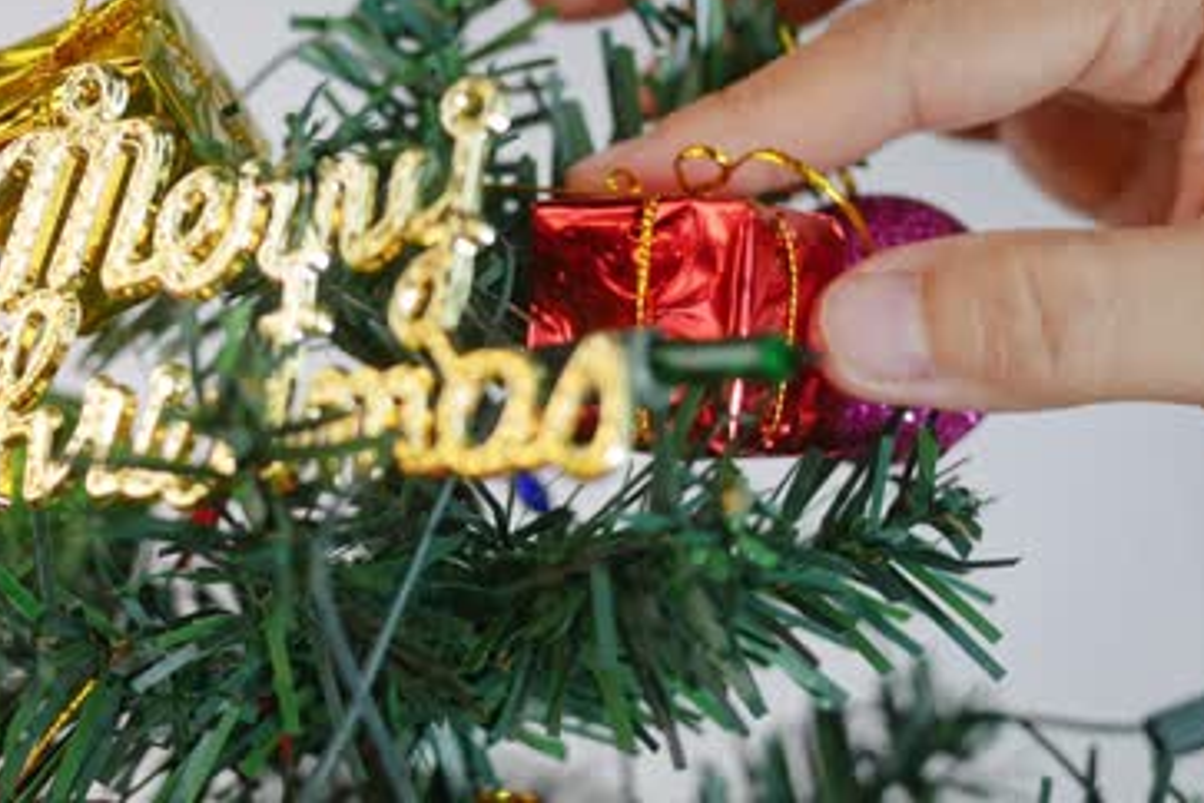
Distance of the spot at [194, 522] from camera < 50 cm? Return a boolean. true
the depth at the purple bauble at [873, 416] in cm? No need to be exact. The depth is 26 cm.
Of the gold 'merry christmas' ornament at [200, 257] and the spot at [910, 91], which is a longer way from the camera? the spot at [910, 91]
what depth is the spot at [492, 658] at
Report lengths in cm. No need to be exact. Maybe 23 cm.
What distance separates the spot at [8, 127] from the gold 'merry christmas' ornament at [200, 257] in cm? No need to be exact. About 3 cm apart.
Please report the distance between the lens and the spot at [8, 127]. Report lengths in cm. No need to be exact. Looks like 26 cm.
Estimate the true distance between the spot at [492, 658] and the purple bauble at [873, 416]. Report lengths in cm. No need to be exact. Estimated: 6 cm.
